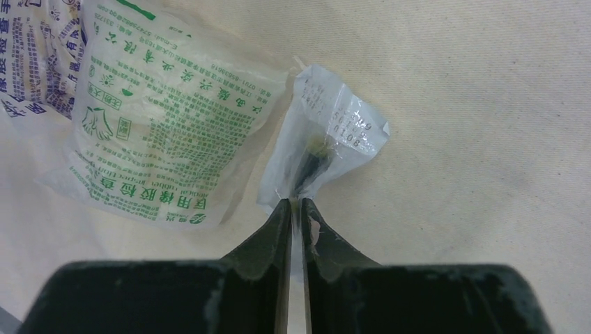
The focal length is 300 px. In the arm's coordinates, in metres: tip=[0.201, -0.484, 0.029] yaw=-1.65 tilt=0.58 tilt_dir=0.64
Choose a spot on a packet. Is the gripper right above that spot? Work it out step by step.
Packet: at (181, 90)
Where the gripper would land: (304, 195)
Error right in the image ≈ -0.044 m
Error up in the image ≈ 0.056 m
Image right, in the arm's axes = (cos(yaw), sin(yaw)) = (cos(-1.65), sin(-1.65)) = (-0.079, -0.997)
Image up, in the arm's axes = (-sin(yaw), cos(yaw)) = (0.997, -0.079)
Move = error right × image right + error up × image up = -0.044 × (-0.079, -0.997) + 0.056 × (0.997, -0.079) = (0.059, 0.039) m
New position = tip + move = (0.201, -0.484) + (0.059, 0.039) = (0.260, -0.445) m
Distance to move = √(0.059² + 0.039²) = 0.071 m
Lined up (within 0.02 m)? 0.071 ≥ 0.02, so no
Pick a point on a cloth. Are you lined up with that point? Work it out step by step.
Cloth: at (468, 69)
Where the gripper would land: (304, 195)
Error right in the image ≈ 0.064 m
Error up in the image ≈ 0.066 m
Image right, in the arm's axes = (cos(yaw), sin(yaw)) = (cos(-1.65), sin(-1.65)) = (-0.079, -0.997)
Image up, in the arm's axes = (-sin(yaw), cos(yaw)) = (0.997, -0.079)
Move = error right × image right + error up × image up = 0.064 × (-0.079, -0.997) + 0.066 × (0.997, -0.079) = (0.061, -0.069) m
New position = tip + move = (0.201, -0.484) + (0.061, -0.069) = (0.262, -0.553) m
Distance to move = √(0.061² + (-0.069)²) = 0.092 m
Lined up (within 0.02 m)? 0.092 ≥ 0.02, so no
